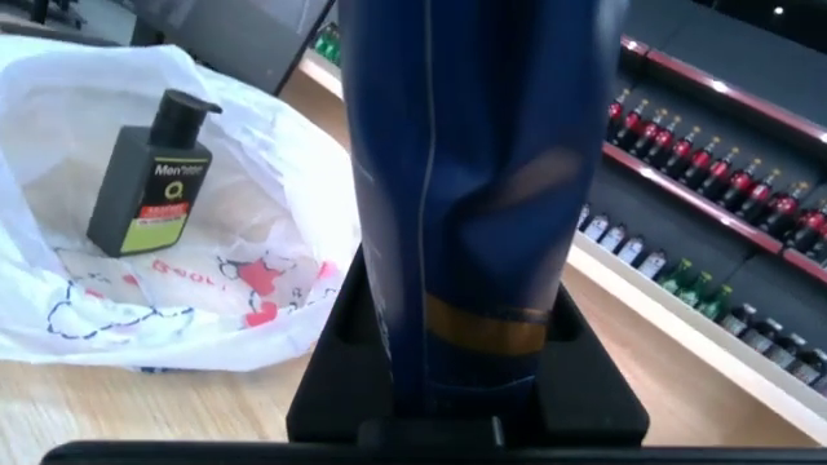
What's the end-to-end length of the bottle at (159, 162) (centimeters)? 14.3 cm
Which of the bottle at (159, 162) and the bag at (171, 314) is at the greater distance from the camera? the bottle
